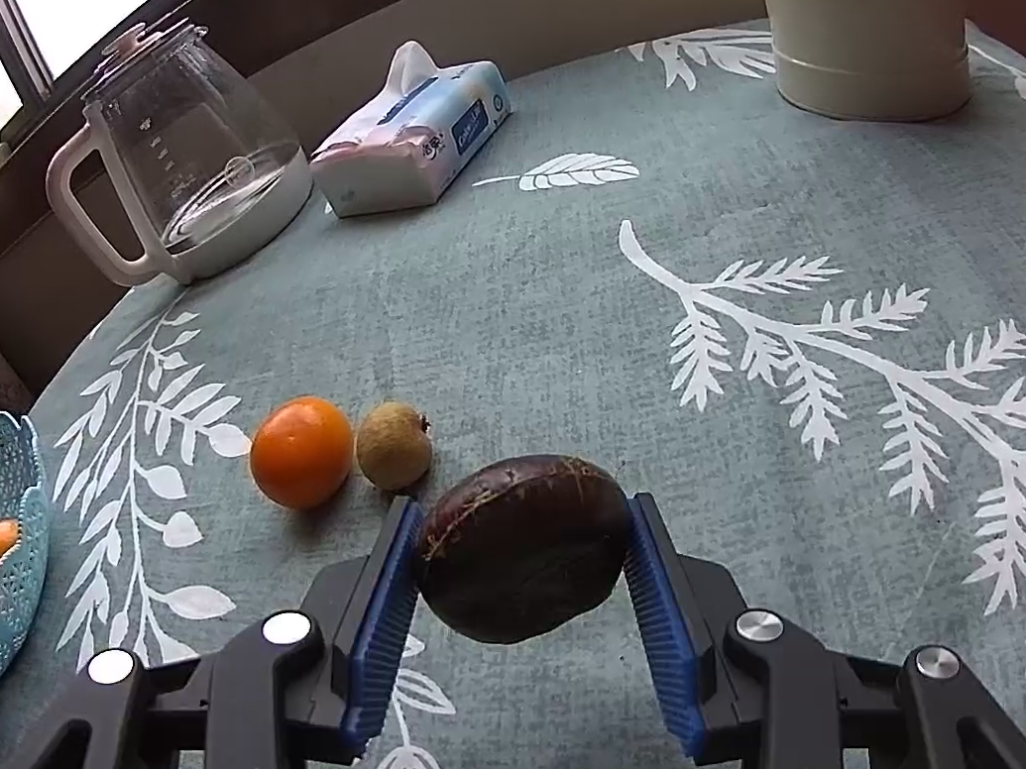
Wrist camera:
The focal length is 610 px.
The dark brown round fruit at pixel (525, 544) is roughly 4.0 cm across.
